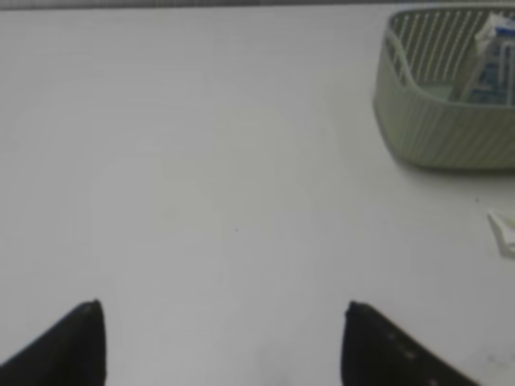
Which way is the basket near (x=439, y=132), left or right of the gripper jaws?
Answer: right
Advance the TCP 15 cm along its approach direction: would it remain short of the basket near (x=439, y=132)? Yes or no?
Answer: Yes.
